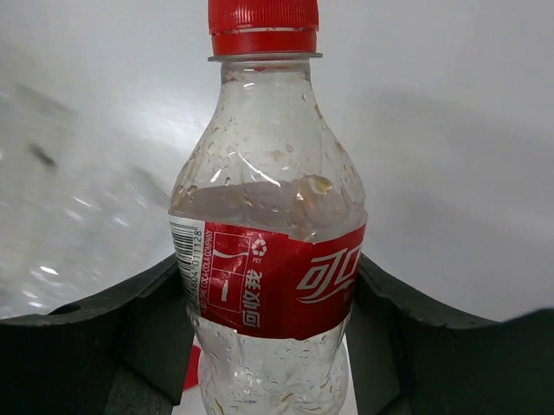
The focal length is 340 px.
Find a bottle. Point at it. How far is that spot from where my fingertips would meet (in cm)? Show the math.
Where the fingertips would meet: at (271, 248), depth ≈ 14.9 cm
Bottle: at (268, 216), depth ≈ 8.3 cm
Ahead = object depth - fingertip depth = 8.3 - 14.9 = -6.6 cm
Right of the fingertips ≈ 0.2 cm
Down from the fingertips ≈ -1.6 cm
Total distance = sqrt(ahead^2 + right^2 + down^2) = sqrt((-6.6)^2 + 0.2^2 + (-1.6)^2) = 6.8 cm
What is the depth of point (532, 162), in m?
0.232
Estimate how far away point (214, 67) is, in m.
0.265
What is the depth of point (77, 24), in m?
0.282
